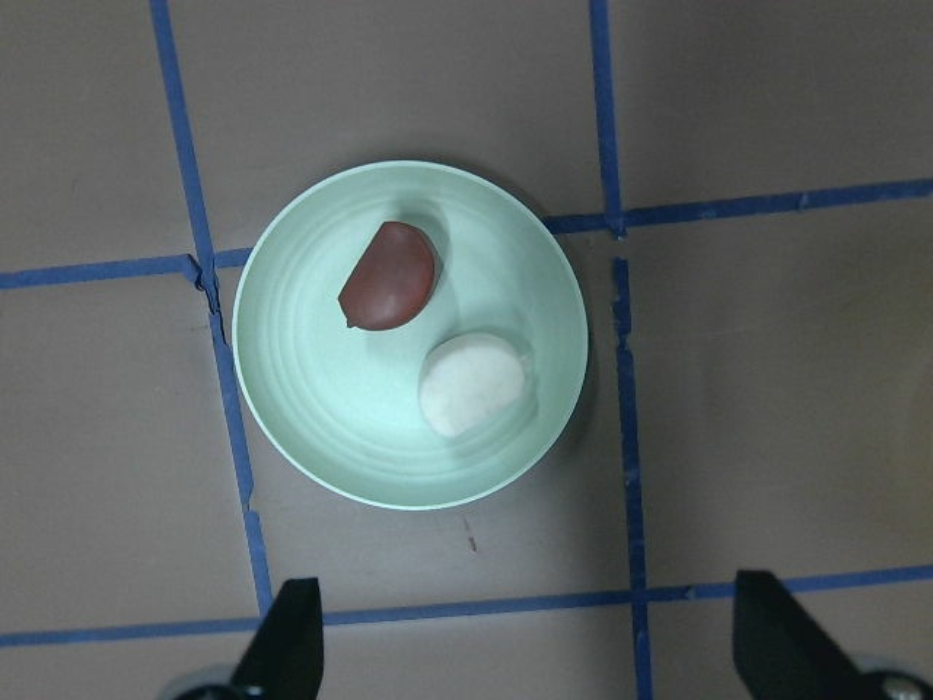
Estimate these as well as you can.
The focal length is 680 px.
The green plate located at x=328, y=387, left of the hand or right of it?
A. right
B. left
B
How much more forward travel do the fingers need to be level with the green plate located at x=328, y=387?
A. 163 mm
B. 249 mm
B
